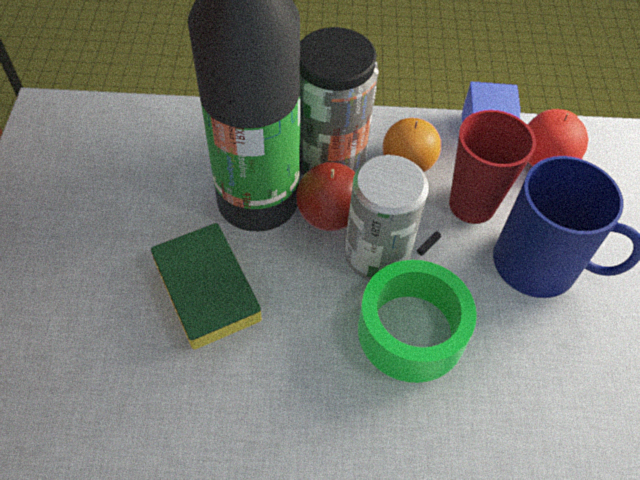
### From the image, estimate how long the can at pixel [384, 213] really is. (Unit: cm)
11.0cm

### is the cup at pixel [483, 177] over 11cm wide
No

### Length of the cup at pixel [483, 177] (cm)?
11.7cm

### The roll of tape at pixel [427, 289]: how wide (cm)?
9.9cm

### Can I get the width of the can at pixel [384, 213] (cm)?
6.3cm

